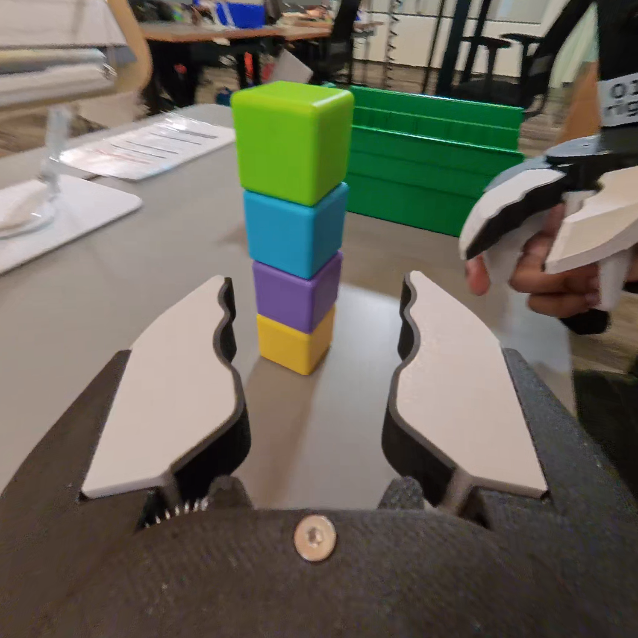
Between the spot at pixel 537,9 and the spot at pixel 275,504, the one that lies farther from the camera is the spot at pixel 537,9.
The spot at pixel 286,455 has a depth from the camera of 20.4 centimetres.
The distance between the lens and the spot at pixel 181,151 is 55.6 centimetres.
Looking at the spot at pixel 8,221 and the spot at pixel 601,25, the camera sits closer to the spot at pixel 601,25.
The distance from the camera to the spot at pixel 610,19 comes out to 17.4 centimetres.
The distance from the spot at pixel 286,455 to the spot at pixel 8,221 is 37.9 centimetres.
